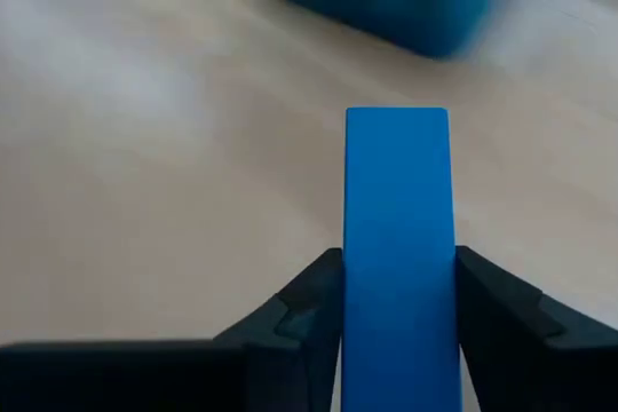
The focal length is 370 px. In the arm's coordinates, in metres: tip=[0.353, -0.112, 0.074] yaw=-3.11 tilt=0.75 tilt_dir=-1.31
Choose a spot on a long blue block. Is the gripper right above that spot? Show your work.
Long blue block: pixel (401, 373)
Going straight down, the gripper lands at: (396, 270)
Error right in the picture ~ 0.001 m
Error up in the picture ~ -0.028 m
Picture right, in the arm's axes = (cos(yaw), sin(yaw)) = (cos(-3.11), sin(-3.11)) = (-1.000, -0.032)
Picture up, in the arm's axes = (-sin(yaw), cos(yaw)) = (0.032, -1.000)
Move = error right * picture right + error up * picture up = 0.001 * (-1.000, -0.032) + (-0.028) * (0.032, -1.000) = (-0.002, 0.028) m
Goal = tip + move = (0.353, -0.112) + (-0.002, 0.028) = (0.351, -0.084) m
Distance to move = sqrt((-0.002)**2 + 0.028**2) = 0.028 m
Lined up (within 0.02 m)? 0.028 >= 0.02, so no
